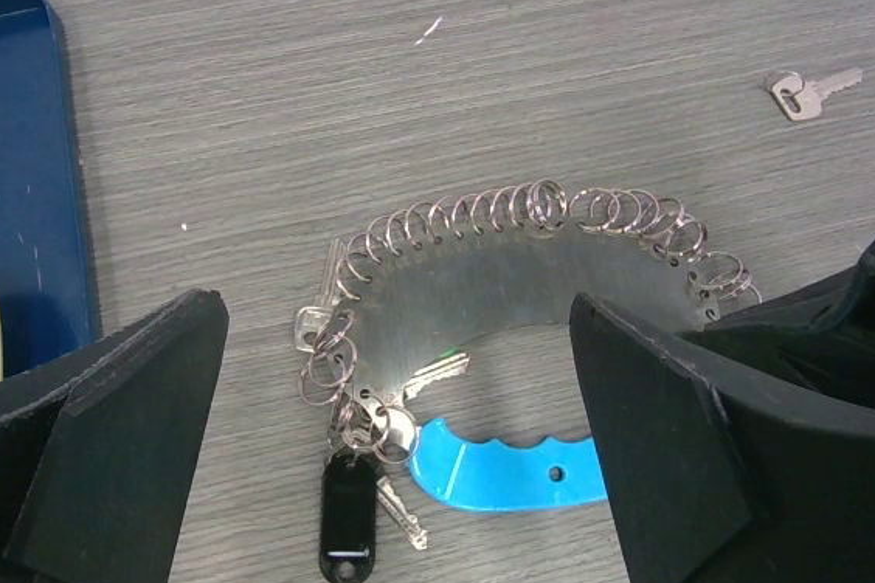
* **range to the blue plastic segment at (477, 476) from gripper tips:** 12.2 centimetres
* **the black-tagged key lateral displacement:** left: 2.2 centimetres
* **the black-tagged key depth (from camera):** 23.5 centimetres
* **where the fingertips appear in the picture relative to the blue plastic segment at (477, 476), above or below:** above
